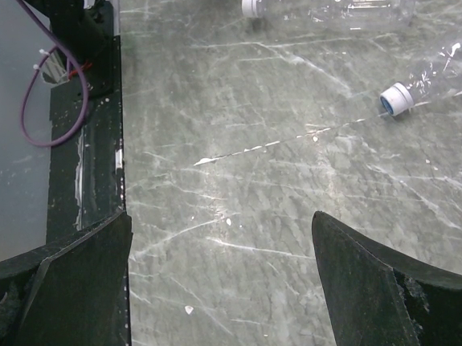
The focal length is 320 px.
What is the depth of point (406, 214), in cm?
32.4
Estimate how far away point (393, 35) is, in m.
0.397
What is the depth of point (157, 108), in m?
0.454
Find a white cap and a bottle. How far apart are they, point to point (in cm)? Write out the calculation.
White cap: at (396, 98), depth ≈ 33.9 cm
Bottle: at (449, 67), depth ≈ 35.3 cm
Difference across the image ≈ 7.8 cm
Depth difference = 35.3 - 33.9 = 1.4 cm
Straight-line distance = √(difference across the image² + depth difference²) = √(7.8² + 1.4²) = 7.9 cm
